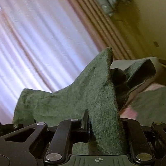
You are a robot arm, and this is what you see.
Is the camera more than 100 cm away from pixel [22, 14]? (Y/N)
Y.
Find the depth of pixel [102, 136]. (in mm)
88 mm or so.
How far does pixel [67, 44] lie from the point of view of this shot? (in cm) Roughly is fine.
The depth is 186 cm.
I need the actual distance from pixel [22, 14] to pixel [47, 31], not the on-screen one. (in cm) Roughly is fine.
That's roughly 43 cm.
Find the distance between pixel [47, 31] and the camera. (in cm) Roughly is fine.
Roughly 181 cm.
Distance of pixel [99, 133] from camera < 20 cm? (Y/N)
Y.
